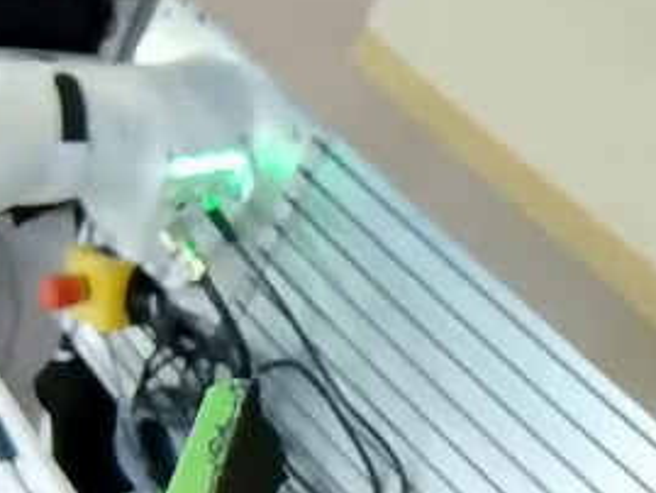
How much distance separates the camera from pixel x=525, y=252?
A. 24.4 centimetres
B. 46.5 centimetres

B.

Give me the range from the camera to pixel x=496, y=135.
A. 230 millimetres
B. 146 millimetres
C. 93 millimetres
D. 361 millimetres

D.

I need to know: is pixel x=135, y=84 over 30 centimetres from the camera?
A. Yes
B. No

A.

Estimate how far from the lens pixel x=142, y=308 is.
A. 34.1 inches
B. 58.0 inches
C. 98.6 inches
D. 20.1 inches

A.

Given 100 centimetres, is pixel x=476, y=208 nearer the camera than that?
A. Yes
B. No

A.

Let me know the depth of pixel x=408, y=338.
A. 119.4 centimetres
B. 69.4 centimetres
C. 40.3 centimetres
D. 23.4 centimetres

B.

